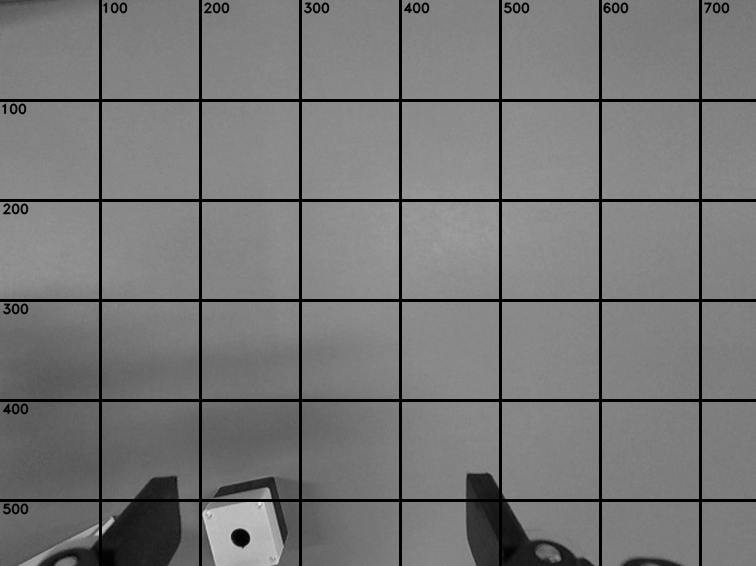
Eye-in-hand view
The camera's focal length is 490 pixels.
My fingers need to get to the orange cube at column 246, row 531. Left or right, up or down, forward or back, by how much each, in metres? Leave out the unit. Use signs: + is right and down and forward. (-0.106, 0.234, 0.351)
